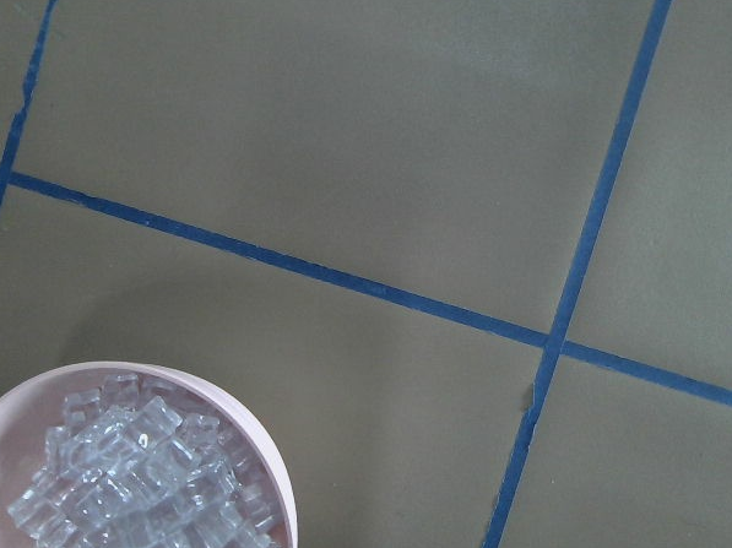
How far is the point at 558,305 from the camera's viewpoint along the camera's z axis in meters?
0.372

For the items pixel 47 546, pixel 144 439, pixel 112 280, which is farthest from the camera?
pixel 112 280

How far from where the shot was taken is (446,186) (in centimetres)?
38.0

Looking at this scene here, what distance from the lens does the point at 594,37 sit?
37.0 cm

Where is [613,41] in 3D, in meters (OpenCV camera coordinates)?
(0.162, -0.153, 0.369)

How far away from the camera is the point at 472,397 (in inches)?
14.88

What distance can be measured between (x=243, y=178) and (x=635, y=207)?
263 mm

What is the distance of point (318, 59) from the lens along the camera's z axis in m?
0.389

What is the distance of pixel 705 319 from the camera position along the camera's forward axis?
1.191 ft

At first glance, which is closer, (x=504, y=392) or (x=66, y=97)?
(x=504, y=392)

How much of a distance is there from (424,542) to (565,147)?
0.918ft

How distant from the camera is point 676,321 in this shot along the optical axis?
0.365 m

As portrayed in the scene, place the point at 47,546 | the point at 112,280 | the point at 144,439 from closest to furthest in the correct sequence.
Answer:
the point at 144,439 → the point at 47,546 → the point at 112,280

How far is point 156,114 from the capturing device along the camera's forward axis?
40.1cm

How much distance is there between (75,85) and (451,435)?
0.361 meters

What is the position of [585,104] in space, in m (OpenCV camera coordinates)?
(0.144, -0.111, 0.371)

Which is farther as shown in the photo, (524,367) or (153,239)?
(153,239)

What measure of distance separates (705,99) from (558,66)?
9.6 centimetres

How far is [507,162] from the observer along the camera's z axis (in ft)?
1.233

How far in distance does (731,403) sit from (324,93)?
1.106 ft

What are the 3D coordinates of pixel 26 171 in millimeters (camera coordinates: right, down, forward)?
(-244, -74, 411)

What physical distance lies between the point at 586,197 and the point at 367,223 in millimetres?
146

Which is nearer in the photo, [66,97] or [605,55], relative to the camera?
[605,55]
